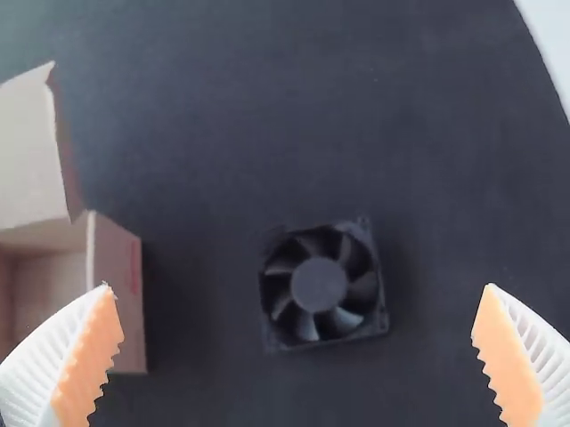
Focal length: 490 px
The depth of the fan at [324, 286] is 0.364 metres.
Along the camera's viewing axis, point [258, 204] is 0.429 metres out.
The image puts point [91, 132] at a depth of 0.492 metres.
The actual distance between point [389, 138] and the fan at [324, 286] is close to 0.153 metres.
